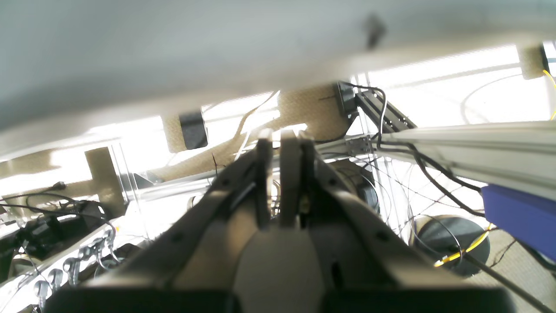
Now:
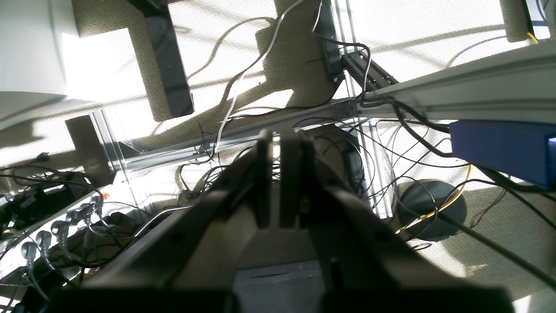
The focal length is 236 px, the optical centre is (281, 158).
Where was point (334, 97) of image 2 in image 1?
[348, 133]
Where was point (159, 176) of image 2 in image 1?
[171, 207]
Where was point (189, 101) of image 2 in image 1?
[203, 134]
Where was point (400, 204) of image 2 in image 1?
[418, 240]
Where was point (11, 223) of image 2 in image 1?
[22, 249]
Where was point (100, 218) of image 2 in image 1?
[110, 251]
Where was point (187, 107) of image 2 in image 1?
[202, 140]
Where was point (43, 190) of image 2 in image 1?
[57, 218]
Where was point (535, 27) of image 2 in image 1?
[550, 64]
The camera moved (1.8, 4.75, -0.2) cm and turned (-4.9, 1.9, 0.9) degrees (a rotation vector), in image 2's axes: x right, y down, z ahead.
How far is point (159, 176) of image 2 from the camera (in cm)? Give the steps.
Match in image 1: (171, 207)
Lens distortion: small
Without the rotation = (171, 207) rotated by (4.9, -1.9, -0.9) degrees = (164, 189)
Disparity in y = 189 - 176 = 13 px
Pixels from centre = 189 - 158 = 31 px
Depth = (focal length · move down - pixels from centre · move ahead) / disparity = (236 · 4.75 - 31 · (-0.2)) / 13 = (1121 - (-6.2)) / 13 = 1127.2 / 13 = 86.7 cm
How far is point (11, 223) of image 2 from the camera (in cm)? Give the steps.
Match in image 1: (22, 249)
Lens distortion: too large to triangulate
Estimated depth ≈ 92.3 cm
